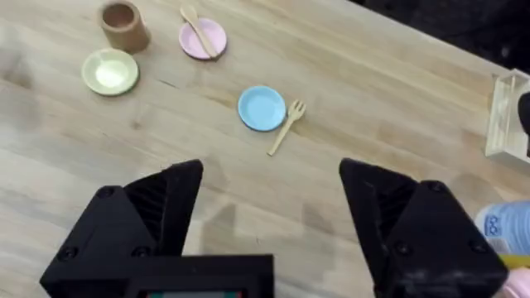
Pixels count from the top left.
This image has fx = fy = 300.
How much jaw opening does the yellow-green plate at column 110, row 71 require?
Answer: 83 millimetres
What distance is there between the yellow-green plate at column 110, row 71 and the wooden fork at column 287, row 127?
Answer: 293 millimetres
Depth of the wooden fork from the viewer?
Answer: 499 millimetres
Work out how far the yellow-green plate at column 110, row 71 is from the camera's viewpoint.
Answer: 474 millimetres
